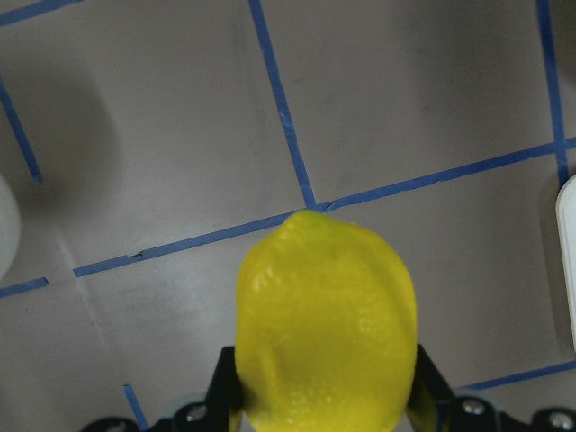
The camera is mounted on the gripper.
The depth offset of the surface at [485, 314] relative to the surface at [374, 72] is 6.2 cm.
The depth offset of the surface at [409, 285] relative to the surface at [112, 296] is -29.7 cm.
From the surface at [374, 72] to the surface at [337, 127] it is 5.8 cm.
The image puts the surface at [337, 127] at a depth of 38.6 cm.
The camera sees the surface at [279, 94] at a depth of 37.9 cm.
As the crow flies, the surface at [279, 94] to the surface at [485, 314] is 30.5 cm.
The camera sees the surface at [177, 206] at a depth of 40.7 cm.
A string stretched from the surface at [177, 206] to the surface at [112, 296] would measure 12.1 cm.
